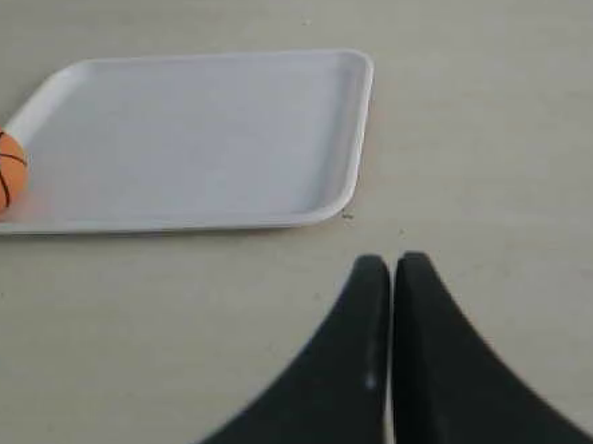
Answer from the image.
From the fingertips, the distance to the tray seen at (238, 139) comes to 13.9 in.
